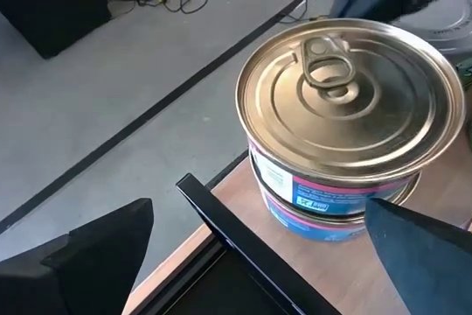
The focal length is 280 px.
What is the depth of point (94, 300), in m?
0.070
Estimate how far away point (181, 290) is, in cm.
29.9
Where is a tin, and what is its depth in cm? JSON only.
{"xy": [318, 227], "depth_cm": 14.3}
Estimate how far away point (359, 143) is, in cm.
10.5
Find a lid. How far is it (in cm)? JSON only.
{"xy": [351, 109], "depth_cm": 11.4}
